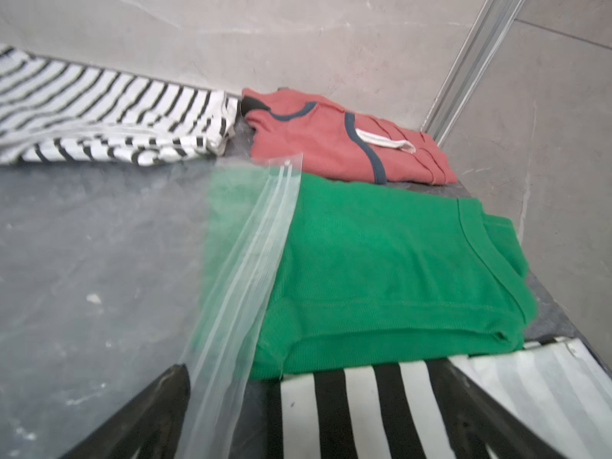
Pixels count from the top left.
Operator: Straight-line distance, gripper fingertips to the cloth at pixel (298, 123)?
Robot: Around 11.7 in, I'd say.
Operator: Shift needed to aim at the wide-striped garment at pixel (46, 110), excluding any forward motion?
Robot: Translate 10.6 in to the left and 2.9 in up.
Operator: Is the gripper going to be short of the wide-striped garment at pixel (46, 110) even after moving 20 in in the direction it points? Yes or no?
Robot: No.
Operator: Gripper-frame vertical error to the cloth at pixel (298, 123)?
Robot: For the arm to point straight at the cloth at pixel (298, 123), its up/down shift in the gripper's frame is 2.1 in up.
